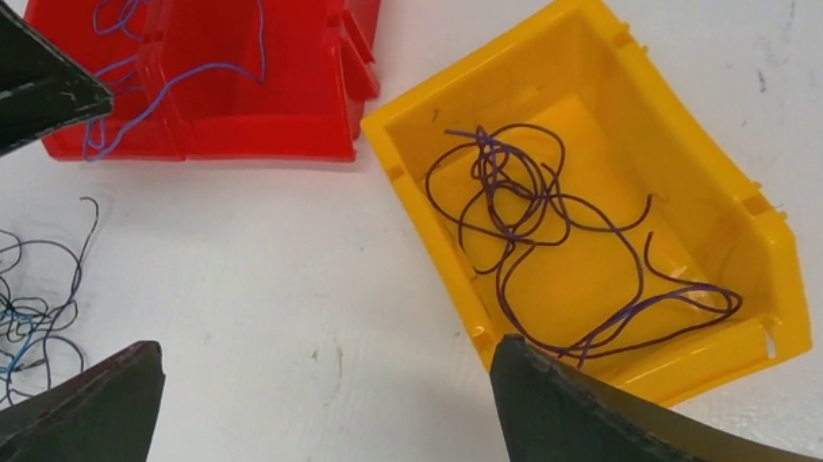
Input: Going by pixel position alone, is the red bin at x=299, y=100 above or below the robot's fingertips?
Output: above
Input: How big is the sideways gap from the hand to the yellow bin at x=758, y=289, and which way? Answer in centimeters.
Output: right: 17.6 centimeters
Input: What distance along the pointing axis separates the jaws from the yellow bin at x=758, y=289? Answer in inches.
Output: 2.6 inches
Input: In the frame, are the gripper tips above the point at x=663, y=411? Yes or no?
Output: yes
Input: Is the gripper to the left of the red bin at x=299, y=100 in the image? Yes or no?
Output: no
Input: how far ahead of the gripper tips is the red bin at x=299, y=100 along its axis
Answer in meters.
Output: 0.262 meters
